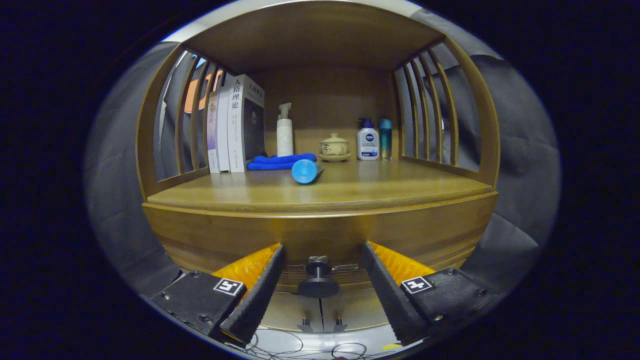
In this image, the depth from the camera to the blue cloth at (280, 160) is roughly 33.7 cm.
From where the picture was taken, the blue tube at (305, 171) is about 19.5 cm away.
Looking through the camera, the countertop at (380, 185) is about 18.1 cm away.
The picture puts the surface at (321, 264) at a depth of 12.7 cm.
